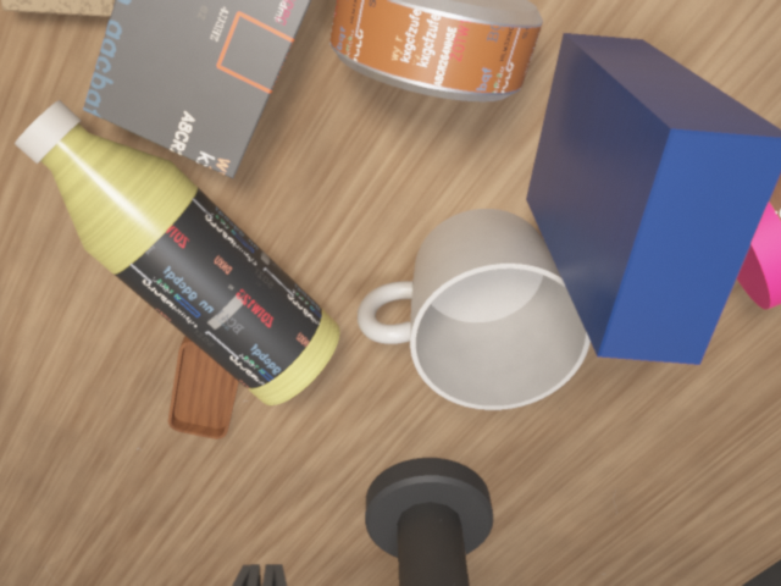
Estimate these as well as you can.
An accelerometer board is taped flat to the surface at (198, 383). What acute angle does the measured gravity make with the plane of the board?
90 degrees.
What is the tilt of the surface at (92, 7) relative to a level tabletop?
2 degrees.
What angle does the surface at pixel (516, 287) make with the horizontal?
0 degrees.
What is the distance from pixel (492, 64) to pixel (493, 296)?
0.172 m.
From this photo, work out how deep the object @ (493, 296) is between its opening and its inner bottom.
0.070 m.
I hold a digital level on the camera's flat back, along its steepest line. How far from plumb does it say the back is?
59 degrees.
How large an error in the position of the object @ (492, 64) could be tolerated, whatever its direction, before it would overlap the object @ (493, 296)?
0.073 m.
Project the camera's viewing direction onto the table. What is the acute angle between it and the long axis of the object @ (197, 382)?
18 degrees.
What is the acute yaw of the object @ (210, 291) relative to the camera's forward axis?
37 degrees.
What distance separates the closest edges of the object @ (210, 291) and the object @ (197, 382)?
0.012 m.
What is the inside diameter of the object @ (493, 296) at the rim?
0.082 m.
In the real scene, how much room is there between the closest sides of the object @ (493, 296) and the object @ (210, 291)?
0.019 m.
